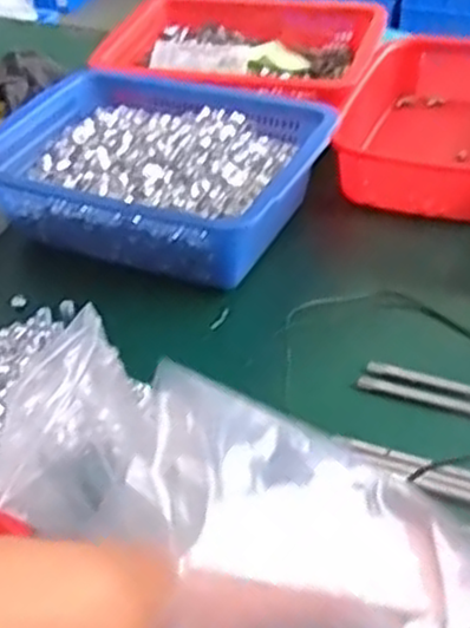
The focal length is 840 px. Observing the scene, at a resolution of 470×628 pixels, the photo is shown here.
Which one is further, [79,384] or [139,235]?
[139,235]

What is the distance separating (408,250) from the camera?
32.90 inches

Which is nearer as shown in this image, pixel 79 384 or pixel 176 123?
pixel 79 384

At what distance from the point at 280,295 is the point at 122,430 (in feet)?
1.060

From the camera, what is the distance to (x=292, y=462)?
1.358 ft

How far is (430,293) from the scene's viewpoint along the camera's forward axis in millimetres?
773

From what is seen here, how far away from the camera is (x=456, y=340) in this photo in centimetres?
72.8

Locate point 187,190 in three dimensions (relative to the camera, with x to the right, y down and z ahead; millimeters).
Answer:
(-44, -112, 778)

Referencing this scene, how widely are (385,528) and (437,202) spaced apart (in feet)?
1.653

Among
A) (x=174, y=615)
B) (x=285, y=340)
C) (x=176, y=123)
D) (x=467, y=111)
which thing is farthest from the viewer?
(x=467, y=111)

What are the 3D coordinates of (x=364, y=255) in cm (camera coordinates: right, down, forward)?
(12.5, -5.6, 81.7)

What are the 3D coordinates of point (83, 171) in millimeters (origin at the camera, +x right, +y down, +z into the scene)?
(-150, -140, 842)

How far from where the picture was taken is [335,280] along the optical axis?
77.8 centimetres

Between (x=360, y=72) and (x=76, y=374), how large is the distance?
589 mm

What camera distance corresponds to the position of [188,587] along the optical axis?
37.3 cm

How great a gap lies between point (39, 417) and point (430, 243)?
523mm

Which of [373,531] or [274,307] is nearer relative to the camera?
[373,531]

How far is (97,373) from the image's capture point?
47.3cm

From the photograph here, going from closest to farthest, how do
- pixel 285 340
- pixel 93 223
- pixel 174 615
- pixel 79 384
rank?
pixel 174 615 → pixel 79 384 → pixel 285 340 → pixel 93 223

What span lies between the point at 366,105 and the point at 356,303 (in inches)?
12.63

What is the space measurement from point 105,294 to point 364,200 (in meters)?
0.279

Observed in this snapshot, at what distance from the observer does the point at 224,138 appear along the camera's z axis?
0.848m

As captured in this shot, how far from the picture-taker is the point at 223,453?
0.406 m
